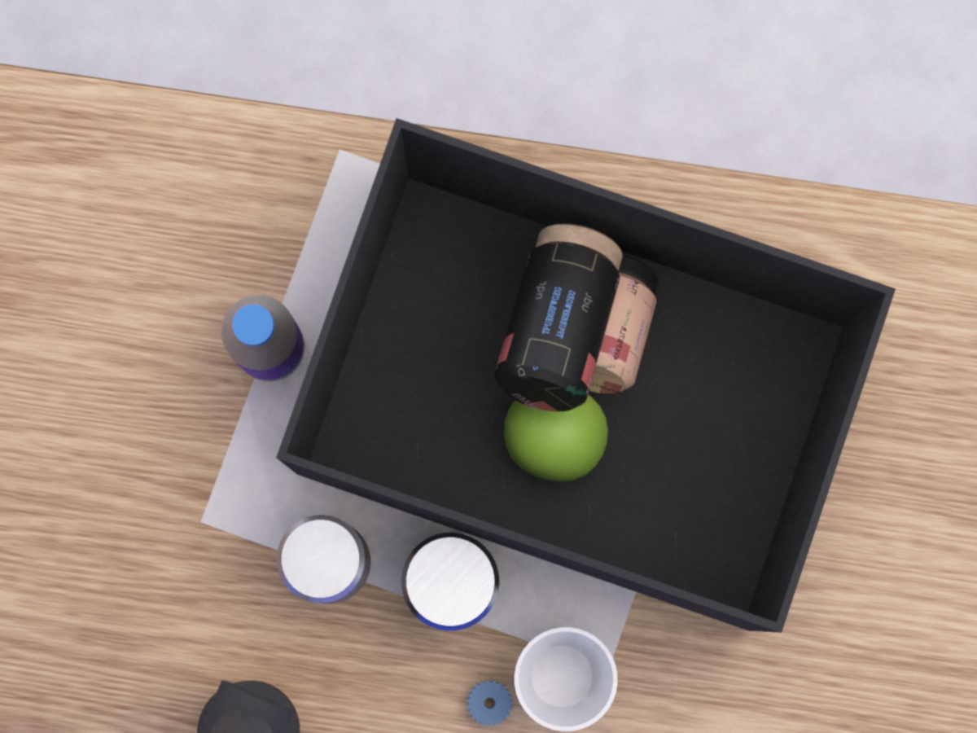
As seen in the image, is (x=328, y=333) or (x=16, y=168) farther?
(x=16, y=168)

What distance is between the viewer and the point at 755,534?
2.05 meters

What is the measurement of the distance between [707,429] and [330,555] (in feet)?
1.09

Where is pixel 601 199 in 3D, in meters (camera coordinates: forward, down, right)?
(1.868, -0.121, 0.082)

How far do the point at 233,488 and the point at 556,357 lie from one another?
0.32 m

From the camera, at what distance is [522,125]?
8.866 ft

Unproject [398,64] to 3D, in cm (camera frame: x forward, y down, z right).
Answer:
(270.8, -31.7, -9.5)

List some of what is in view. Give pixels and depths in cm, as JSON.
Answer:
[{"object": "jar", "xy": [559, 318], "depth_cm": 190.2}, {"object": "gear", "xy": [484, 711], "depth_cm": 201.7}]

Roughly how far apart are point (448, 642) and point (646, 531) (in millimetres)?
181

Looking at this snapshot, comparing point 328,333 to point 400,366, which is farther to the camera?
point 400,366

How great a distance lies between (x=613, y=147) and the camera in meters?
2.70

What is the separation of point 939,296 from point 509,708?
0.48 metres

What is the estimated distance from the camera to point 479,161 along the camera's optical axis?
6.194ft

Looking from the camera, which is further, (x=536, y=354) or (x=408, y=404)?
(x=408, y=404)

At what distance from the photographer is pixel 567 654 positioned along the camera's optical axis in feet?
6.69

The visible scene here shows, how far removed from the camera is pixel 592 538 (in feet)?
6.72

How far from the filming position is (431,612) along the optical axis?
6.350 feet

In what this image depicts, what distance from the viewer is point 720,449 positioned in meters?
2.06
